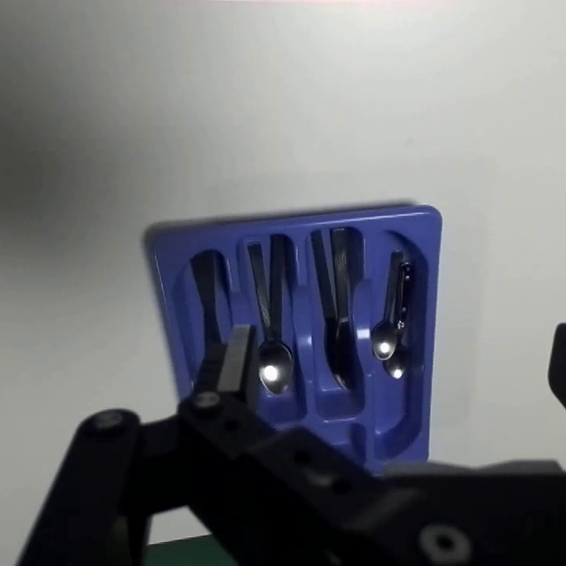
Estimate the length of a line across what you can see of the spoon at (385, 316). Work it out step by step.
Actual size ≈ 10.2 cm
Opposite edges: (383, 360), (388, 270)
Size in pixels = √((388 − 383)² + (360 − 270)²) = 90 px
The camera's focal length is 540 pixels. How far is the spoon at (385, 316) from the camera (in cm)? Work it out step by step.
Distance from the camera = focal length × actual size ÷ size in pixels = 540 × 10.2 ÷ 90 = 61.2 cm
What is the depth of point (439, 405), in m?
0.692
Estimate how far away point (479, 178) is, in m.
0.555
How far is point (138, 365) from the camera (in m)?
0.617
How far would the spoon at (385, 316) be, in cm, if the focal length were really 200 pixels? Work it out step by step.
Distance from the camera = focal length × actual size ÷ size in pixels = 200 × 10.2 ÷ 90 = 22.7 cm
